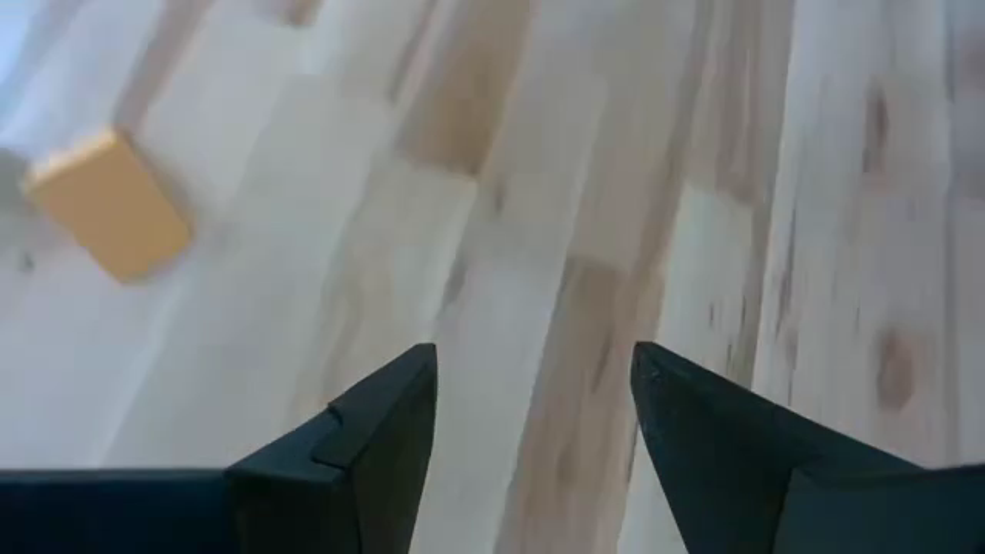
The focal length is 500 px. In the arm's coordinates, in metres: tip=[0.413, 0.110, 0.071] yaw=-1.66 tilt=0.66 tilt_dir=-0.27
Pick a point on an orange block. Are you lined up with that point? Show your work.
Orange block: pixel (94, 190)
Spot straight below the gripper: (495, 397)
Gap right in the picture ≈ -0.138 m
Gap up in the picture ≈ 0.065 m
Picture right, in the arm's axes = (cos(yaw), sin(yaw)) = (cos(-1.66), sin(-1.66)) = (-0.089, -0.996)
Picture up, in the arm's axes = (-sin(yaw), cos(yaw)) = (0.996, -0.089)
Move = gap right · picture right + gap up · picture up = -0.138 · (-0.089, -0.996) + 0.065 · (0.996, -0.089) = (0.077, 0.132) m
Target = tip + move = (0.413, 0.110) + (0.077, 0.132) = (0.490, 0.242) m
Length of the move = √(0.077² + 0.132²) = 0.153 m
Lined up (within 0.02 m)? 0.153 ≥ 0.02, so no
